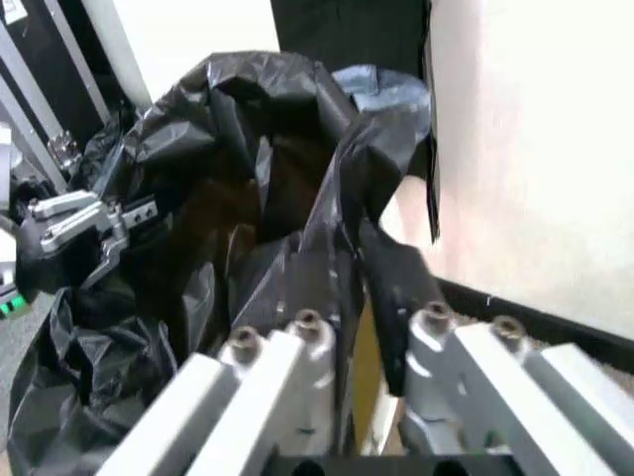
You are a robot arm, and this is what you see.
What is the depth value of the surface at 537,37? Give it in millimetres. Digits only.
354
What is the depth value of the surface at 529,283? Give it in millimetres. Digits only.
509
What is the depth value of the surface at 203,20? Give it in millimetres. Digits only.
576
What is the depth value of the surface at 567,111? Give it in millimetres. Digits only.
374
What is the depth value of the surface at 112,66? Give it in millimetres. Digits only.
1052
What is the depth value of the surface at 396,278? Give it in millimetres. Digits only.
100
